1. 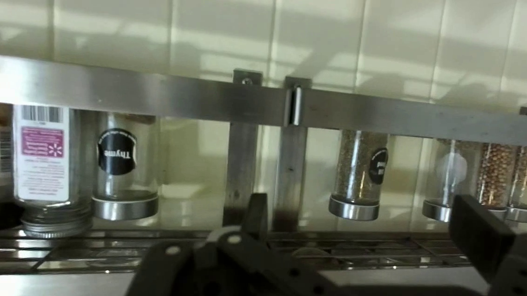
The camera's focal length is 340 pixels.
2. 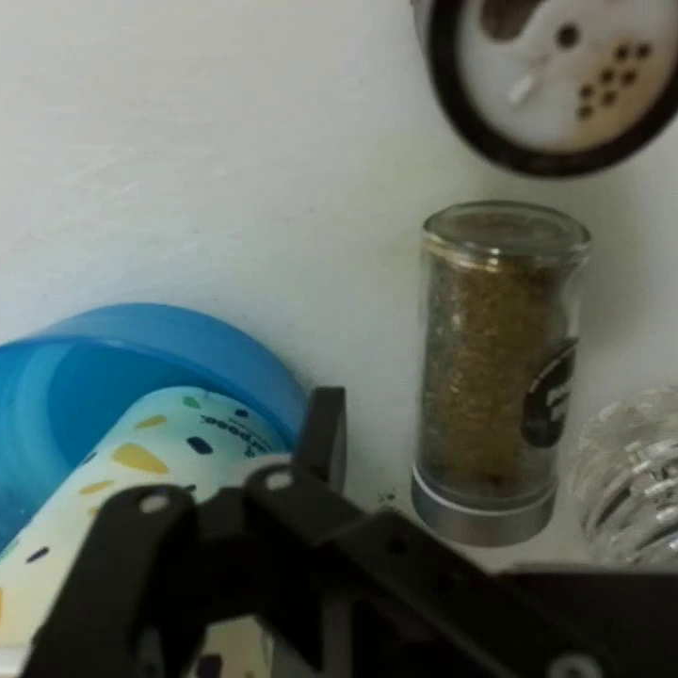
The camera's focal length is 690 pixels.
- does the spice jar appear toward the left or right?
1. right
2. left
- 1
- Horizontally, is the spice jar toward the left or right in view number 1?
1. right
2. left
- 1
